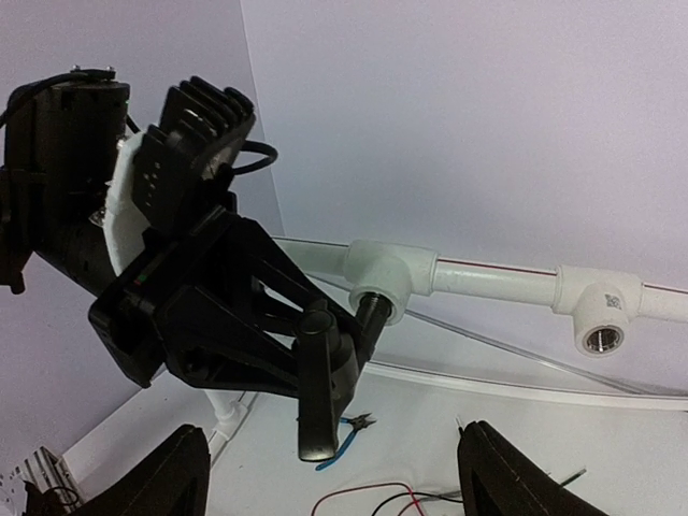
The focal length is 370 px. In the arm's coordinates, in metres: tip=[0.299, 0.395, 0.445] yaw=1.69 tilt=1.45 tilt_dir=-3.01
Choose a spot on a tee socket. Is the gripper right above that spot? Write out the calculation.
Tee socket: pixel (392, 282)
Spot straight below the gripper: below the image
Error right in the image ≈ 0.033 m
Error up in the image ≈ 0.138 m
Image right, in the arm's axes = (cos(yaw), sin(yaw)) = (cos(1.69), sin(1.69)) = (-0.119, 0.993)
Image up, in the arm's axes = (-sin(yaw), cos(yaw)) = (-0.993, -0.119)
Move = error right × image right + error up × image up = 0.033 × (-0.119, 0.993) + 0.138 × (-0.993, -0.119) = (-0.141, 0.016) m
New position = tip + move = (0.299, 0.395) + (-0.141, 0.016) = (0.158, 0.411) m
Distance to move = √((-0.141)² + 0.016²) = 0.142 m
Lined up (within 0.02 m)? 0.142 ≥ 0.02, so no
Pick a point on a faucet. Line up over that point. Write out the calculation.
Faucet: pixel (343, 370)
Spot straight below the gripper: below the image
Error right in the image ≈ 0.001 m
Error up in the image ≈ 0.056 m
Image right, in the arm's axes = (cos(yaw), sin(yaw)) = (cos(1.69), sin(1.69)) = (-0.119, 0.993)
Image up, in the arm's axes = (-sin(yaw), cos(yaw)) = (-0.993, -0.119)
Move = error right × image right + error up × image up = 0.001 × (-0.119, 0.993) + 0.056 × (-0.993, -0.119) = (-0.056, -0.006) m
New position = tip + move = (0.299, 0.395) + (-0.056, -0.006) = (0.243, 0.389) m
Distance to move = √((-0.056)² + (-0.006)²) = 0.056 m
Already lined up (within 0.02 m)? 0.056 ≥ 0.02, so no
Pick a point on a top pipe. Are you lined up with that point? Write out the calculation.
Top pipe: pixel (505, 282)
Spot straight below the gripper: below the image
Error right in the image ≈ 0.108 m
Error up in the image ≈ 0.130 m
Image right, in the arm's axes = (cos(yaw), sin(yaw)) = (cos(1.69), sin(1.69)) = (-0.119, 0.993)
Image up, in the arm's axes = (-sin(yaw), cos(yaw)) = (-0.993, -0.119)
Move = error right × image right + error up × image up = 0.108 × (-0.119, 0.993) + 0.130 × (-0.993, -0.119) = (-0.142, 0.092) m
New position = tip + move = (0.299, 0.395) + (-0.142, 0.092) = (0.157, 0.487) m
Distance to move = √((-0.142)² + 0.092²) = 0.169 m
Lined up (within 0.02 m)? 0.169 ≥ 0.02, so no
